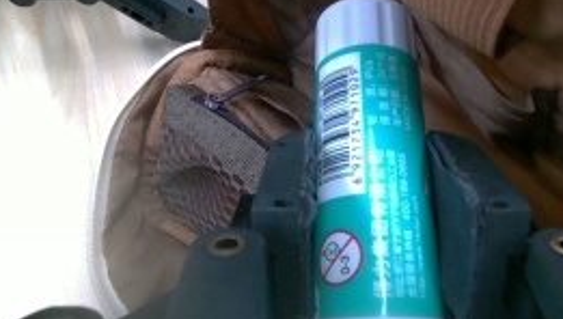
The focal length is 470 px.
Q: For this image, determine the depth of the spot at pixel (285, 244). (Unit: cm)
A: 7.4
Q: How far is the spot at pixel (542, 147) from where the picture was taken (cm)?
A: 11.2
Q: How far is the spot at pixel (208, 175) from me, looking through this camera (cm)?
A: 13.0
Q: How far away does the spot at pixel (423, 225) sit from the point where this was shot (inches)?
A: 3.3
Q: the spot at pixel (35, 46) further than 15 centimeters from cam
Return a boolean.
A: True
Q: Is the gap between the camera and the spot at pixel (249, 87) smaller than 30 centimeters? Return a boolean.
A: True
